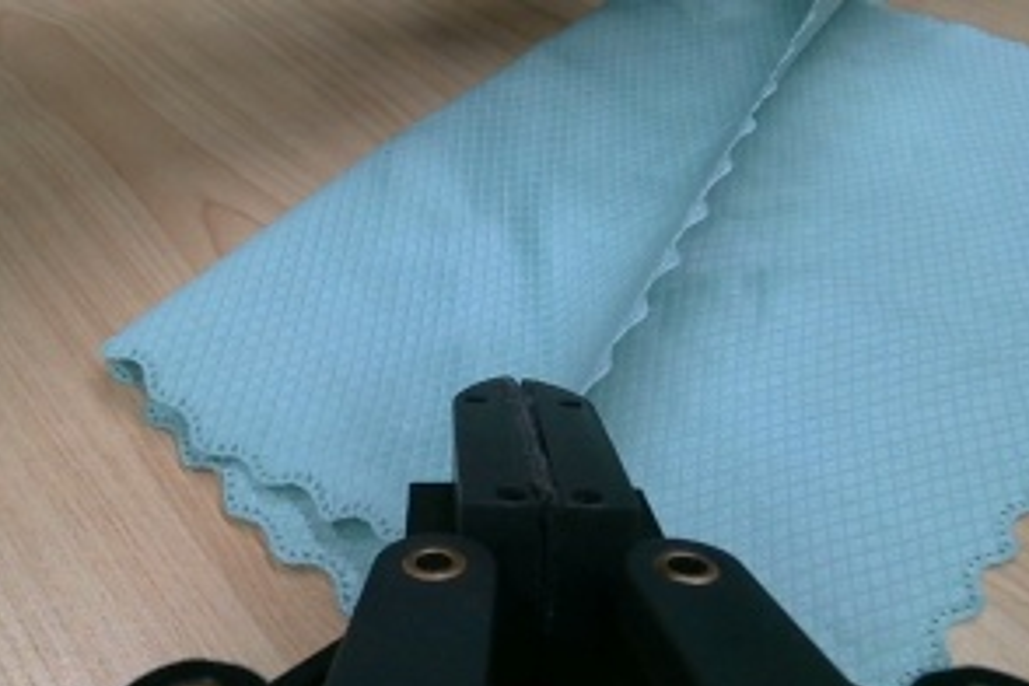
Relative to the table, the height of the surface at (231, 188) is 0.000 m.
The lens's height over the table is 0.118 m.
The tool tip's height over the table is 0.023 m.
